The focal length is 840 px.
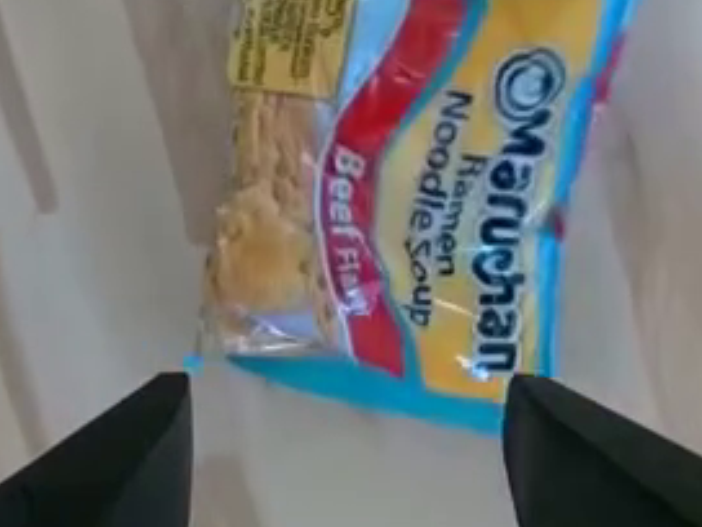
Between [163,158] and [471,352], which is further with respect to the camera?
[163,158]

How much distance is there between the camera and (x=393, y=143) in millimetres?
231

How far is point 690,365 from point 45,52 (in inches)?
9.33

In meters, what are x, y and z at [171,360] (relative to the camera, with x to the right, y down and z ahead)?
(-0.064, 0.035, 0.293)

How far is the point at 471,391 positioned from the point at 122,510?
0.182m

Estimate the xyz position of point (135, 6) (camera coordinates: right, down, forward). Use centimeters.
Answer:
(-7.3, -8.6, 27.5)

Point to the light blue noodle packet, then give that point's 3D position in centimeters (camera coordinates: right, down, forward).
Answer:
[421, 277], at (1.9, 0.4, 23.7)

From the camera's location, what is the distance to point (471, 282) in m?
0.235

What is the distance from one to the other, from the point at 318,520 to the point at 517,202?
0.138 m

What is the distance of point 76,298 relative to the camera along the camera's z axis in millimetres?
294

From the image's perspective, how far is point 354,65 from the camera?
22.8 cm

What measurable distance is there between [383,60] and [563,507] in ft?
0.520

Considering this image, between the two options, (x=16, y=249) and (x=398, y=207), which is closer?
(x=398, y=207)

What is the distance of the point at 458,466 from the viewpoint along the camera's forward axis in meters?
0.285

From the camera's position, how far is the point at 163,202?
28.4cm

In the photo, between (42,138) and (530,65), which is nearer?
(530,65)

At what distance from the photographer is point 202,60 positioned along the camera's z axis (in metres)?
0.275

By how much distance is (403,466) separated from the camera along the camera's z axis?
0.943 feet
